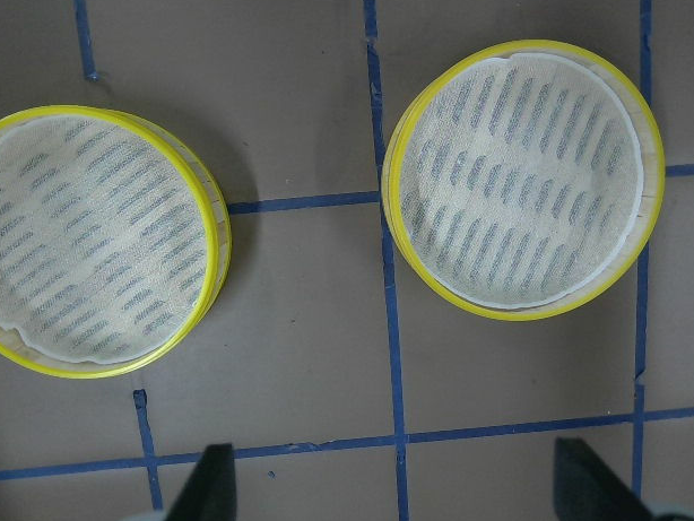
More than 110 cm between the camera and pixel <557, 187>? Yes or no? No.
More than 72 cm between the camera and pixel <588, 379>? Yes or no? No.
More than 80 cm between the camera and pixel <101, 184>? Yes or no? No.
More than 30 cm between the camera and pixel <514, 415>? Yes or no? Yes.
